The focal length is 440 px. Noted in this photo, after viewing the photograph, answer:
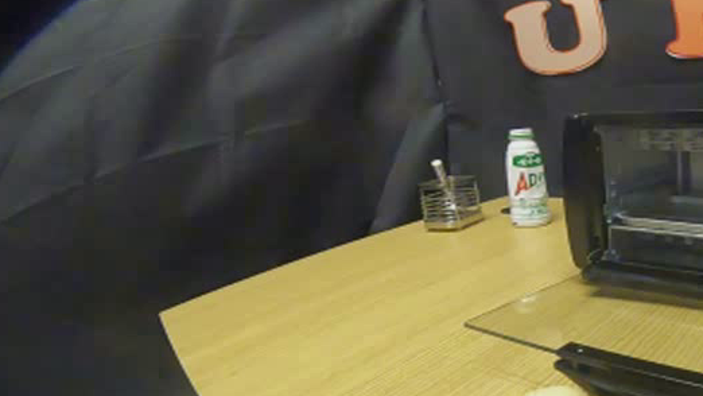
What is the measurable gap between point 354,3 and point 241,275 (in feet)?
3.349

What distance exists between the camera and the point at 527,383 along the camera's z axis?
258 mm

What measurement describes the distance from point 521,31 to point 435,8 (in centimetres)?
42.1

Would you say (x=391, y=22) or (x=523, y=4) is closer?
(x=523, y=4)

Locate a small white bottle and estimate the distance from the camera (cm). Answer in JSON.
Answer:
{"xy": [528, 178], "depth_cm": 71.0}

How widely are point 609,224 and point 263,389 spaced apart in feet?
1.210

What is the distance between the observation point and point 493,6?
3.977 ft

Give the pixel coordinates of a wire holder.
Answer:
(450, 200)

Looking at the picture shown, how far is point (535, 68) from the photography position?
1151 millimetres

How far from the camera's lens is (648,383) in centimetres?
16.2

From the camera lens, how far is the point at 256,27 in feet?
4.103

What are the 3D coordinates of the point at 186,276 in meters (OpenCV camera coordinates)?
(-0.481, 0.205, 1.171)

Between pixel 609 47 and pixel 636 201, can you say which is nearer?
pixel 636 201

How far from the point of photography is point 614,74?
91.2 cm

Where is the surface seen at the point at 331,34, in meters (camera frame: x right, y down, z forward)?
(-0.123, -0.605, 1.370)

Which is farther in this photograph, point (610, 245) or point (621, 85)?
point (621, 85)

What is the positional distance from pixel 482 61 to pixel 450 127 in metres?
0.335

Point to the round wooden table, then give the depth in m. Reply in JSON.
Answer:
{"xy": [358, 336], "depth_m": 0.430}

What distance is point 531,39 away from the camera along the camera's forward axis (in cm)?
112.9

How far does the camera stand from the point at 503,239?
0.695 m
